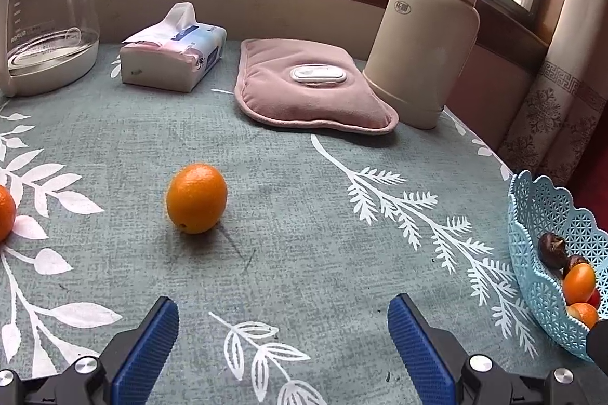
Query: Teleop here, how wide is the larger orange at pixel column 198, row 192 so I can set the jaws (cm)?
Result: 3.6 centimetres
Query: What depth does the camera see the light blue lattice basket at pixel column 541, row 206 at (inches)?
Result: 10.3 inches
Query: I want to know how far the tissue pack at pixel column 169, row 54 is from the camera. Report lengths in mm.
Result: 291 millimetres
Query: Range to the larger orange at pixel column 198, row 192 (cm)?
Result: 17.8 centimetres
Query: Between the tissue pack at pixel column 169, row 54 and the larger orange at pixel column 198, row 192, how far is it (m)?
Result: 0.204 metres
